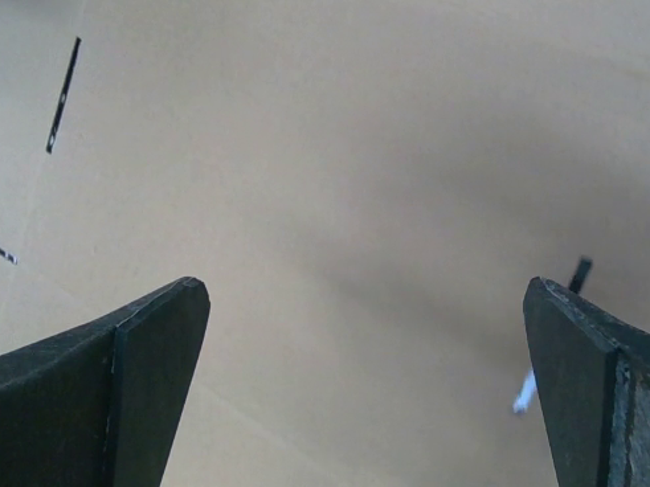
The approach-axis offset between the TCP and the cardboard @ <376, 125> is 0.087 meters.
Measured along the approach axis, the fingertips are short of the thin dark slit @ <65, 91> by 0.151 meters.
In this image, the thin dark slit @ <65, 91> sits on the gripper's left.
